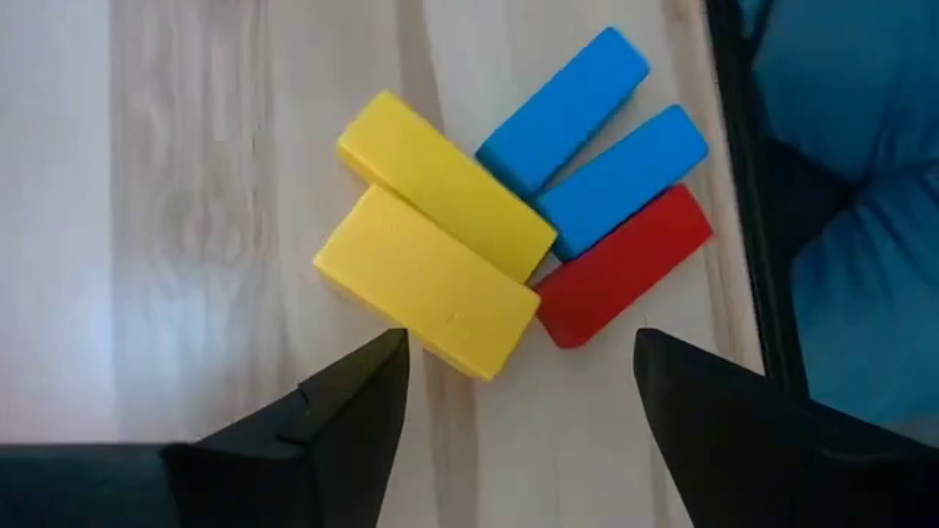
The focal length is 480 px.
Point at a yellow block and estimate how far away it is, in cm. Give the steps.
Position in the image: (392, 147)
Edge pixels: (356, 118), (536, 265)
Size in pixels = sqrt((536 - 356)**2 + (265 - 118)**2) = 232 px
Physical size ~ 7.4 cm
Depth = focal length * physical size / size in pixels = 480 * 7.4 / 232 = 15.3 cm
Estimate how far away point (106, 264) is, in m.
0.137
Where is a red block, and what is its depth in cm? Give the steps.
Position in the image: (602, 280)
Edge pixels: (600, 241), (643, 292)
Size in pixels = sqrt((643 - 600)**2 + (292 - 241)**2) = 67 px
Physical size ~ 2.4 cm
Depth = focal length * physical size / size in pixels = 480 * 2.4 / 67 = 17.2 cm
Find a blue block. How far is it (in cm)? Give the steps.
Position in the image: (530, 147)
Edge pixels: (540, 88), (588, 137)
Size in pixels = sqrt((588 - 540)**2 + (137 - 88)**2) = 69 px
Physical size ~ 2.5 cm
Depth = focal length * physical size / size in pixels = 480 * 2.5 / 69 = 17.4 cm
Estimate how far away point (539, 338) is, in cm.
17.2
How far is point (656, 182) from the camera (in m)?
0.176
